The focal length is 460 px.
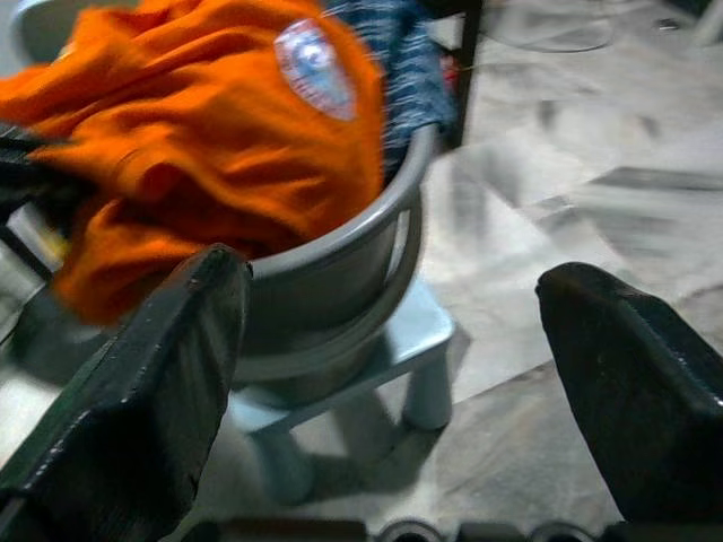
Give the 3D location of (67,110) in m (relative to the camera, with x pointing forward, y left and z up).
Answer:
(0.274, 0.178, 0.096)

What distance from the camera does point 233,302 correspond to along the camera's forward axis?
3.50 inches

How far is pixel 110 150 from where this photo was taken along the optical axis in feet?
0.781

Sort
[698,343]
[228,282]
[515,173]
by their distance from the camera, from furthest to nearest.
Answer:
[515,173] → [228,282] → [698,343]

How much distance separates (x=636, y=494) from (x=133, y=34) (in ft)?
1.135

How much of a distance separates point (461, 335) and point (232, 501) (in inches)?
19.41

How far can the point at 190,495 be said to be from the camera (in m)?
0.073

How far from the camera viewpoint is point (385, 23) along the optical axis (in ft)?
1.279

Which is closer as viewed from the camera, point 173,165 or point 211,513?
point 173,165

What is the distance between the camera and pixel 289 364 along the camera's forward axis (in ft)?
1.173

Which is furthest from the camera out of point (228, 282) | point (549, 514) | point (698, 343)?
point (549, 514)

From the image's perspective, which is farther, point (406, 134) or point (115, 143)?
point (406, 134)

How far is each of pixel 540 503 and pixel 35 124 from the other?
77.9 cm

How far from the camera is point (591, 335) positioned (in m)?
0.080

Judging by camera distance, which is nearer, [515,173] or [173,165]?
[173,165]

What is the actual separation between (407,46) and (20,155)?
304 mm

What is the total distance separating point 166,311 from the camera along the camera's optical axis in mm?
69

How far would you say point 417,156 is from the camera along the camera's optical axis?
33.5 cm

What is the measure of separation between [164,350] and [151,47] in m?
0.286

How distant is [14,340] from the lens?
3.046ft

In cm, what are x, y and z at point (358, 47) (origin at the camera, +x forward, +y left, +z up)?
(36.4, 0.3, 17.7)

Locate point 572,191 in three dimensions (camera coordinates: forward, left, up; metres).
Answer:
(1.094, -0.503, 0.186)

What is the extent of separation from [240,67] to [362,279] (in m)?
0.181
